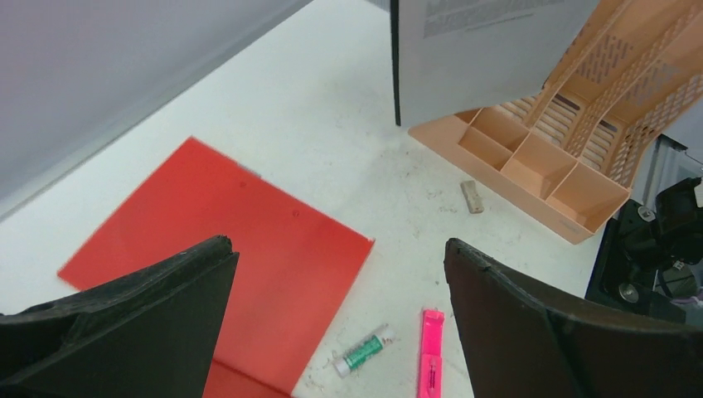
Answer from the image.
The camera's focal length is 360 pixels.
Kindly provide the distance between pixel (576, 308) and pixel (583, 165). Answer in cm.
Best guess: 54.2 cm.
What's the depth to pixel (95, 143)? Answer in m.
About 0.533 m.
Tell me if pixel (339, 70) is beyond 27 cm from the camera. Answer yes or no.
Yes.
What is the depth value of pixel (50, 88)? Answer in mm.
Maybe 453 mm.
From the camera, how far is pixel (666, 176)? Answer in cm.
Approximately 66.0 cm.
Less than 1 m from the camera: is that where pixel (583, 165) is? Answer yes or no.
Yes.
